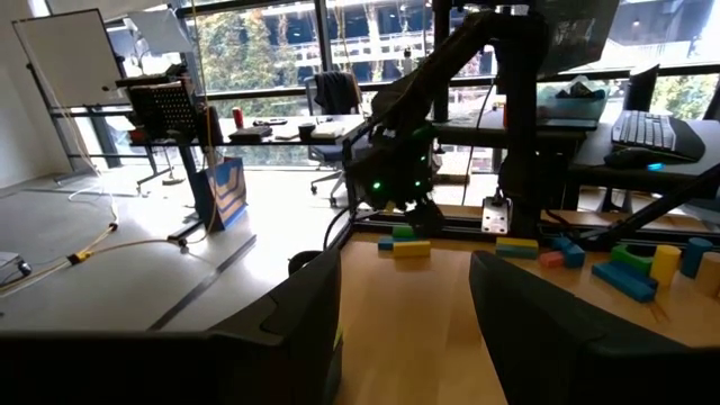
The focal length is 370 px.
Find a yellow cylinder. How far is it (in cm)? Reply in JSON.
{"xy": [666, 259], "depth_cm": 56.9}
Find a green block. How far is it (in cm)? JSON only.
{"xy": [641, 262], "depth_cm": 59.4}
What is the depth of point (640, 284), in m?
0.566
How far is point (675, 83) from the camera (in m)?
2.809
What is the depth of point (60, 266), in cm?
255.6
